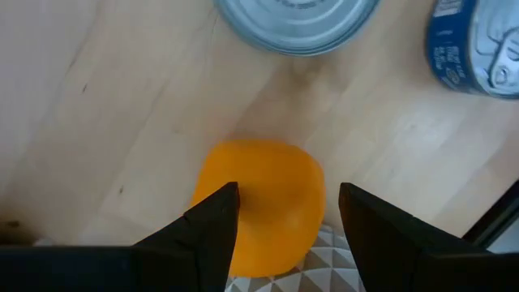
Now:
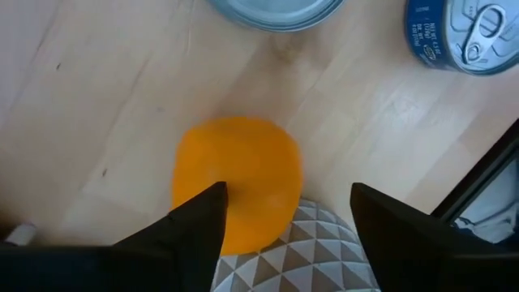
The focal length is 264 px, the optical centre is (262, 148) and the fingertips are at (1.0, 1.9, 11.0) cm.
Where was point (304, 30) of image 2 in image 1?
[323, 54]
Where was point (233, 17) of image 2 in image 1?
[253, 42]
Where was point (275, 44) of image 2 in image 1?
[293, 68]
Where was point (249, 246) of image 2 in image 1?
[263, 268]
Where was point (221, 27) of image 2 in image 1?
[240, 51]
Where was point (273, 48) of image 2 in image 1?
[291, 71]
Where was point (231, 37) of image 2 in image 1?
[249, 61]
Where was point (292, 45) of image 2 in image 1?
[310, 68]
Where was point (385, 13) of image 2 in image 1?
[405, 36]
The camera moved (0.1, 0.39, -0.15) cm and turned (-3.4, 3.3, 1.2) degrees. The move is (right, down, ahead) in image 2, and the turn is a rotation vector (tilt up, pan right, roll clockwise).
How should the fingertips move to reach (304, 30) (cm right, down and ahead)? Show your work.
Same point in image 1: (323, 54)
Lens distortion: small
Without the rotation = (323, 54) rotated by (3.4, -3.3, -1.2) degrees = (306, 36)
Shift in y = 36 - 30 = 6 px, too small to triangulate
Depth ~ 16.3 cm
Right of the camera = (x - centre x) * depth / focal length = (304 - 262) * 16.3 / 264 = 2.6 cm
Down from the camera = (y - centre y) * depth / focal length = (30 - 148) * 16.3 / 264 = -7.3 cm
From the fingertips = (right, down, depth) - fingertips = (2.6, -7.3, 16.3) - (1.0, 1.9, 11.0) = (1.6, -9.2, 5.3) cm
Between the fingers? no
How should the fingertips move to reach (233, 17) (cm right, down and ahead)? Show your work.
Same point in image 1: (253, 42)
Lens distortion: small
Without the rotation = (253, 42) rotated by (3.4, -3.3, -1.2) degrees = (235, 23)
Shift in y = 23 - 17 = 6 px, too small to triangulate
Depth ~ 14.5 cm
Right of the camera = (x - centre x) * depth / focal length = (233 - 262) * 14.5 / 264 = -1.6 cm
Down from the camera = (y - centre y) * depth / focal length = (17 - 148) * 14.5 / 264 = -7.2 cm
From the fingertips = (right, down, depth) - fingertips = (-1.6, -7.2, 14.5) - (1.0, 1.9, 11.0) = (-2.6, -9.1, 3.5) cm
Between the fingers? no
